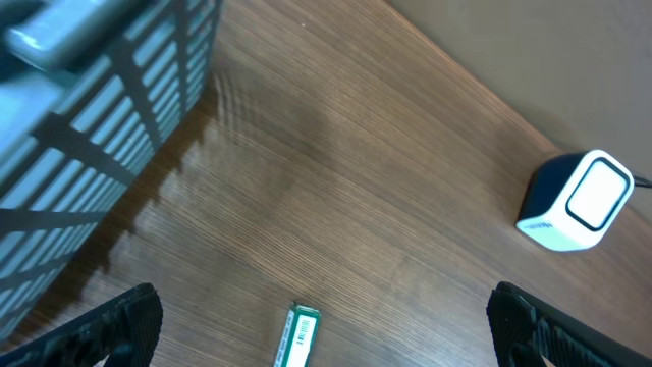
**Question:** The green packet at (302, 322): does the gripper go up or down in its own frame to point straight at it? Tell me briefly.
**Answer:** Move the gripper down.

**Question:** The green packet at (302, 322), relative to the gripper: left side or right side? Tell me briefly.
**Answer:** The green packet at (302, 322) lies to the gripper's left.

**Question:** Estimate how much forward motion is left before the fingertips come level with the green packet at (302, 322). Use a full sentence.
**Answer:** The approach-axis offset between the TCP and the green packet at (302, 322) is 6.2 in.

